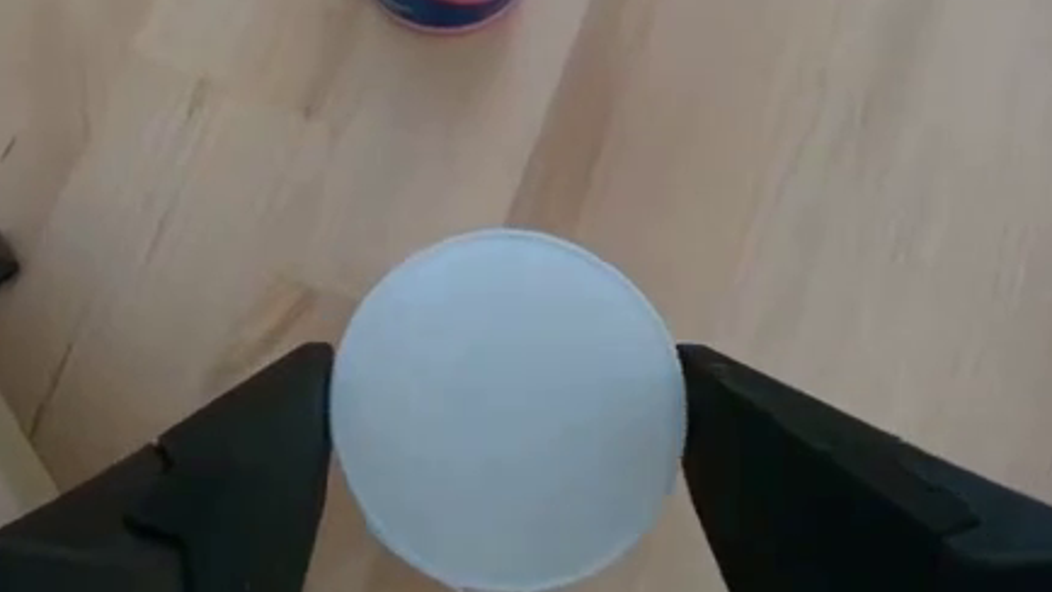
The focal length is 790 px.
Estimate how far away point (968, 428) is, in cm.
16.1
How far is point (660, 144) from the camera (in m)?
0.171
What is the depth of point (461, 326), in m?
0.101
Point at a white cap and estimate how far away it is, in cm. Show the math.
Location: (505, 386)
Edge pixels: (507, 231), (507, 590)
Span in pixels = 590 - 231 = 359 px
Real span ≈ 4.4 cm
Distance = focal length · real span / span in pixels = 790 · 4.4 / 359 = 9.7 cm
